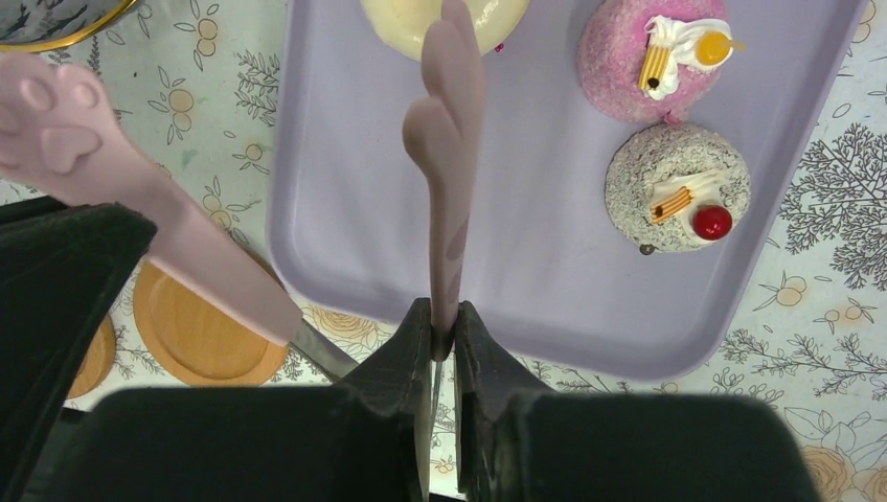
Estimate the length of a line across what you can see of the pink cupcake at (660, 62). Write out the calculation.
Real size ≈ 5.3 cm
Opposite edges: (577, 62), (723, 62)
Size in the image = 723 - 577 = 146 px
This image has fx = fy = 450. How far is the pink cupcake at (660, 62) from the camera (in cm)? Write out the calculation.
Depth = focal length · real size / size in the image = 450 · 5.3 / 146 = 16.3 cm
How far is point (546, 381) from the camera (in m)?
0.24
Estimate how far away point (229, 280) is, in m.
0.13
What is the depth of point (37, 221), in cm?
9.4
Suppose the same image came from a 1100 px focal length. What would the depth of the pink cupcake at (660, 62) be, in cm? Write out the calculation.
Depth = focal length · real size / size in the image = 1100 · 5.3 / 146 = 39.9 cm
